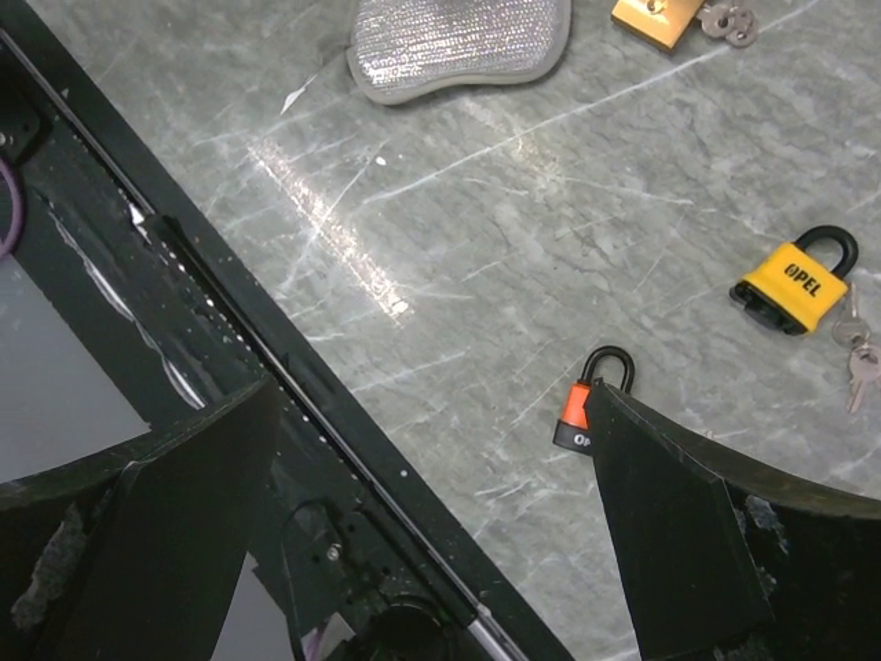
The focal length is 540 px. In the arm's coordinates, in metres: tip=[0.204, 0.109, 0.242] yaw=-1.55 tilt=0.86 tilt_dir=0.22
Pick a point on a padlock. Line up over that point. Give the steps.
Padlock: pixel (788, 295)
Where the gripper would land: (522, 343)
Offset right in the image ≈ 0.157 m
Offset up in the image ≈ 0.033 m
Image right, in the arm's axes = (cos(yaw), sin(yaw)) = (cos(-1.55), sin(-1.55)) = (0.021, -1.000)
Image up, in the arm's axes = (-sin(yaw), cos(yaw)) = (1.000, 0.021)
Move = offset right * image right + offset up * image up = 0.157 * (0.021, -1.000) + 0.033 * (1.000, 0.021) = (0.036, -0.156) m
Goal = tip + move = (0.204, 0.109) + (0.036, -0.156) = (0.240, -0.047) m
Distance to move = sqrt(0.036^2 + (-0.156)^2) = 0.160 m
Lined up before the move (within 0.02 m)? 0.160 >= 0.02, so no
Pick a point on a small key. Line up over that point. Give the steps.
Small key: pixel (851, 331)
Where the gripper would land: (522, 343)
Offset right in the image ≈ 0.201 m
Offset up in the image ≈ 0.011 m
Image right, in the arm's axes = (cos(yaw), sin(yaw)) = (cos(-1.55), sin(-1.55)) = (0.021, -1.000)
Image up, in the arm's axes = (-sin(yaw), cos(yaw)) = (1.000, 0.021)
Move = offset right * image right + offset up * image up = 0.201 * (0.021, -1.000) + 0.011 * (1.000, 0.021) = (0.015, -0.201) m
Goal = tip + move = (0.204, 0.109) + (0.015, -0.201) = (0.219, -0.092) m
Distance to move = sqrt(0.015^2 + (-0.201)^2) = 0.202 m
Lined up before the move (within 0.02 m)? 0.202 >= 0.02, so no
